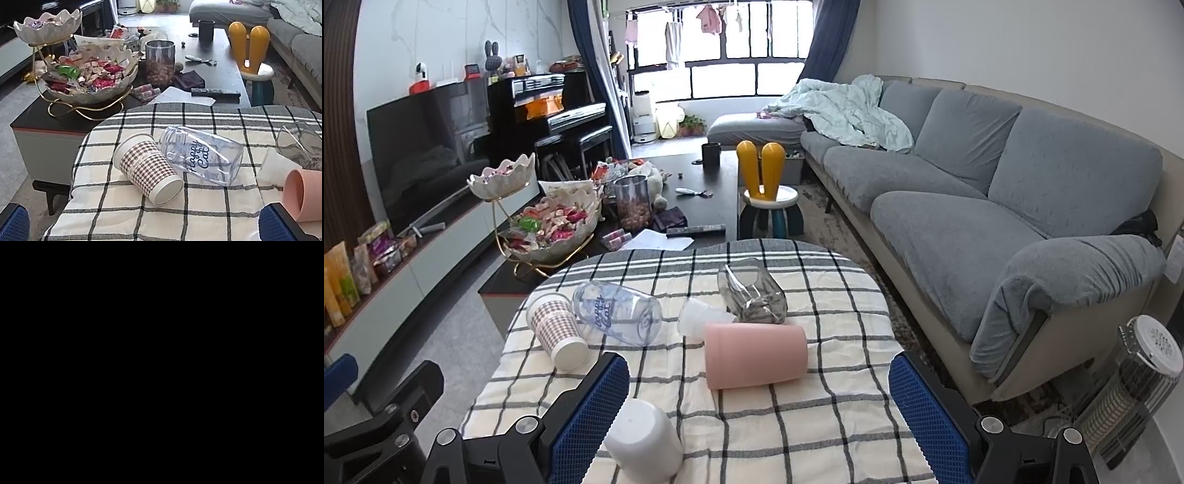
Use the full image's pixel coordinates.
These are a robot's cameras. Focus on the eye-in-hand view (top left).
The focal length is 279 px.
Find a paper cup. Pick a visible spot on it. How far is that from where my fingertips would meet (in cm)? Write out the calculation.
Where the fingertips would meet: pixel (143, 199), depth ≈ 13.1 cm
Paper cup: pixel (147, 168), depth ≈ 37.0 cm
Ahead = object depth − fingertip depth = 37.0 − 13.1 = 23.9 cm
Right of the fingertips ≈ 0.5 cm
Down from the fingertips ≈ 2.2 cm
Distance = √(ahead² + right² + down²) = √(23.9² + 0.5² + 2.2²) = 24.0 cm
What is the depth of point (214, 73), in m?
1.02
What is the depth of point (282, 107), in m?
0.59
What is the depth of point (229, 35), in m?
1.37
